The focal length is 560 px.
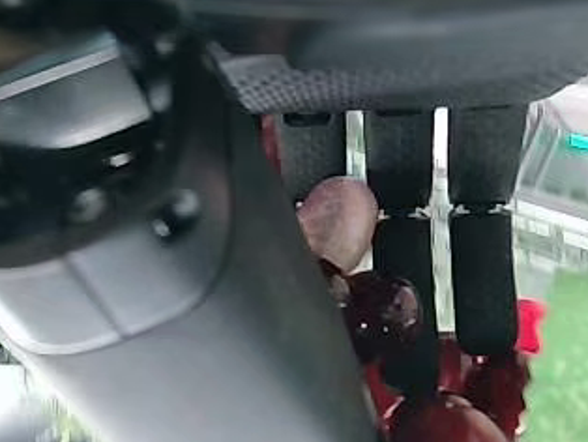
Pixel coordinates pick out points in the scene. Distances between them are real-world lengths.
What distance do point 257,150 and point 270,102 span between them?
0.064ft

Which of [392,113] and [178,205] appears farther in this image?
[392,113]

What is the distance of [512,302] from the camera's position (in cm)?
13.7

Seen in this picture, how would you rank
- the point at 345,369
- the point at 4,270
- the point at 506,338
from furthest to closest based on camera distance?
the point at 506,338 > the point at 345,369 > the point at 4,270

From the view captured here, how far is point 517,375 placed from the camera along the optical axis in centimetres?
12.6

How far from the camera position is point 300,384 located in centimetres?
6.6

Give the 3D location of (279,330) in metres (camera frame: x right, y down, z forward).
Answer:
(-0.002, 0.012, 0.062)

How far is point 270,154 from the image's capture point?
137 millimetres

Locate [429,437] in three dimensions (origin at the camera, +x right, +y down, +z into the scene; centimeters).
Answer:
(2.2, 3.6, 8.9)

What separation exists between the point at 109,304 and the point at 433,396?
0.069m

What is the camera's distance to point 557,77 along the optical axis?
7.3 centimetres

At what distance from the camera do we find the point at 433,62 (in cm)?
6.8

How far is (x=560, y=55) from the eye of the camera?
0.063 meters

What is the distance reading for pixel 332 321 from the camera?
73 millimetres

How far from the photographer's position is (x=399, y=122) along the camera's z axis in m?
0.142

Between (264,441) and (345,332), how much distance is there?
0.75 inches

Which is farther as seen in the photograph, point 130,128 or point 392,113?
point 392,113

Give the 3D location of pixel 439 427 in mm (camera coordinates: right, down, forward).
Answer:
(24, 35, 90)

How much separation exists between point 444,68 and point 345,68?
12 millimetres

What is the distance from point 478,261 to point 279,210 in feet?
0.297

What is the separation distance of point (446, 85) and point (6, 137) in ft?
0.176

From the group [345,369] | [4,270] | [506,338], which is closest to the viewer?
[4,270]

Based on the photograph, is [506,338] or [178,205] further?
[506,338]
